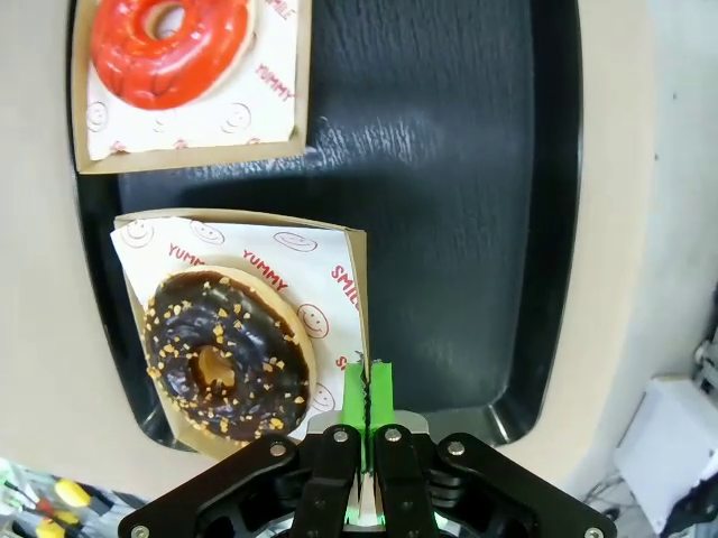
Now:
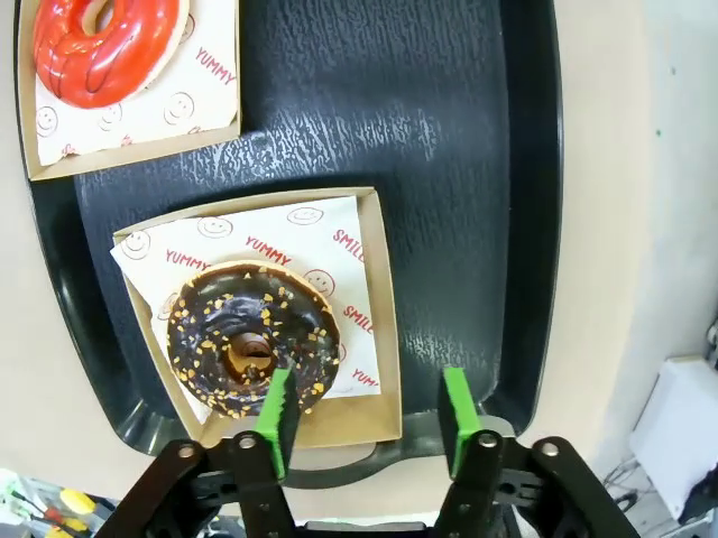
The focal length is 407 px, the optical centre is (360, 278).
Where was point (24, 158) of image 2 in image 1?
[73, 149]
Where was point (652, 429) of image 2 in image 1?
[636, 446]
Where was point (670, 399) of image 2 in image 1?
[655, 417]
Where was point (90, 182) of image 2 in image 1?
[136, 180]
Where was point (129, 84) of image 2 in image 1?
[192, 91]
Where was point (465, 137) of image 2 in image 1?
[494, 165]
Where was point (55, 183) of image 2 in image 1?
[100, 178]
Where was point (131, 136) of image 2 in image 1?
[185, 140]
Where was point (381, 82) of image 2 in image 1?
[426, 111]
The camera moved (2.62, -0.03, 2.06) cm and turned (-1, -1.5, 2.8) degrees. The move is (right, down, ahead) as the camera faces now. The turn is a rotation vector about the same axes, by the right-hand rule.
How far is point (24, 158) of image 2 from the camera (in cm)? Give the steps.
In image 1: (73, 149)
Lens distortion: too large to triangulate
Estimated depth ≈ 16.3 cm
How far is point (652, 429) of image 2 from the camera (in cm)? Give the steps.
In image 1: (636, 446)
Lens distortion: too large to triangulate
Estimated depth ≈ 132.0 cm
